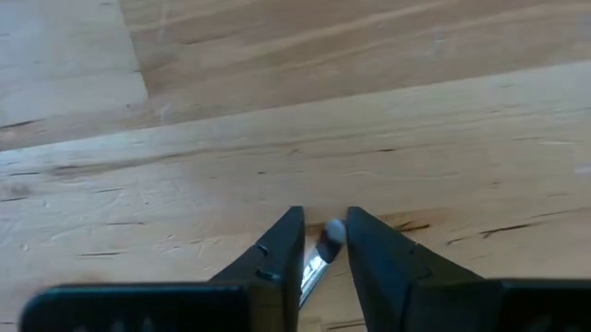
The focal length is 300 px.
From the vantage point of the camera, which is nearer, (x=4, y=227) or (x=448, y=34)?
(x=448, y=34)

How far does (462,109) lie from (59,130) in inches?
5.00

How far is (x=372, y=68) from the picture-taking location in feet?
0.29

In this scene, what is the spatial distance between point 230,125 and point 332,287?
2.81 inches

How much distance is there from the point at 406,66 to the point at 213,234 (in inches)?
3.33

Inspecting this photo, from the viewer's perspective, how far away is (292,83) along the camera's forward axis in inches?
3.55

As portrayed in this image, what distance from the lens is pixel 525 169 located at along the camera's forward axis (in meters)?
0.10

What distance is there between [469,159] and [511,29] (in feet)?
0.13

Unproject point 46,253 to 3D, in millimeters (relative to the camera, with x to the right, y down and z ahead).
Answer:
(-95, 32, 111)

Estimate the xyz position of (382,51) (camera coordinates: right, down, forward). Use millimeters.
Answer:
(24, -33, 87)

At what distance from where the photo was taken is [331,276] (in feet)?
0.37

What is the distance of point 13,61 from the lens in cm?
8.8

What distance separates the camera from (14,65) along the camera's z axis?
89 mm

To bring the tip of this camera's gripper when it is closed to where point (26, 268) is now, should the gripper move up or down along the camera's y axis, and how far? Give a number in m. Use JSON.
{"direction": "down", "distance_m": 0.020}

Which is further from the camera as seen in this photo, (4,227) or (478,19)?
(4,227)

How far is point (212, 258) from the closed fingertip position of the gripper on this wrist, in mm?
46

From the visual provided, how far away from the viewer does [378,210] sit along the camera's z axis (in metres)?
0.10

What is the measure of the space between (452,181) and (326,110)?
0.05m

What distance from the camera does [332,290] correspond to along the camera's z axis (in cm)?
11.6

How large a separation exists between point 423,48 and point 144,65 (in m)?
0.08

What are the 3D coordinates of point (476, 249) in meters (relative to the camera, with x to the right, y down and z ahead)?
(0.064, 0.031, 0.109)

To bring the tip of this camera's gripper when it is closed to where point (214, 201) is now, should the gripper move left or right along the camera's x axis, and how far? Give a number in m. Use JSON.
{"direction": "left", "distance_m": 0.040}

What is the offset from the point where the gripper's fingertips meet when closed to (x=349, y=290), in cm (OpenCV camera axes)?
(0.8, 3.0, 0.7)

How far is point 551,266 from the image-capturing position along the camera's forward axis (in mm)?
112
